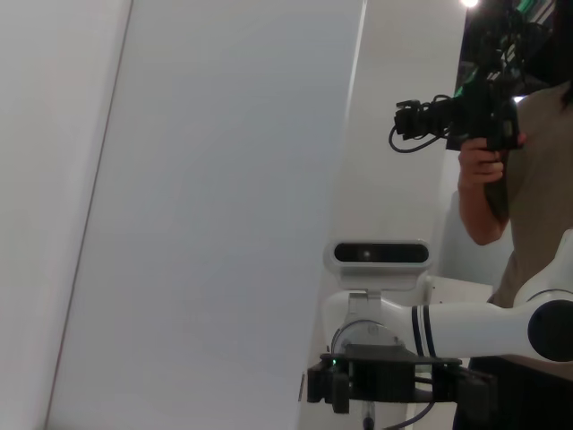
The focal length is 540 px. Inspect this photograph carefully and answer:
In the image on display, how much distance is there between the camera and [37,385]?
771 millimetres

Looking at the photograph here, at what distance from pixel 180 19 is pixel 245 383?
0.565 meters

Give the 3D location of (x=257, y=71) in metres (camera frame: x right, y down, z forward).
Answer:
(-0.035, -0.225, 0.839)

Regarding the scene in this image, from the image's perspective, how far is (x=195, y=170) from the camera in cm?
82.8

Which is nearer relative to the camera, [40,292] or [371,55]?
[40,292]

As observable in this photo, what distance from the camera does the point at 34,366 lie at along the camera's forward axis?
0.758 m

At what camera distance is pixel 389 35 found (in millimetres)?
1856

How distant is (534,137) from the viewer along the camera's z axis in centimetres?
97.5

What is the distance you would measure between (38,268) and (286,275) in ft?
1.104

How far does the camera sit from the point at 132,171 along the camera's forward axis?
0.835m

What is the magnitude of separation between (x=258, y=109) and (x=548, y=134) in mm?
512

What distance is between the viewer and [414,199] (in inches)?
70.07

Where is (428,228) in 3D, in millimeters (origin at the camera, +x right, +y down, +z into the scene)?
(477, 37, 1765)

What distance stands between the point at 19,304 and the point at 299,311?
0.372 metres

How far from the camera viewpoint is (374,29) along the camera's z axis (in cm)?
186.4

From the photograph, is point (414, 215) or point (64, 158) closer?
point (64, 158)

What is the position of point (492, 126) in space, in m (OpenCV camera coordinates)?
(0.327, -0.140, 0.846)

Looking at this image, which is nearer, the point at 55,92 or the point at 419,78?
the point at 55,92

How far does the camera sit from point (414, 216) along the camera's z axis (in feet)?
5.819

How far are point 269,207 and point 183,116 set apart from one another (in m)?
0.195

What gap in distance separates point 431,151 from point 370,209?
0.277 m
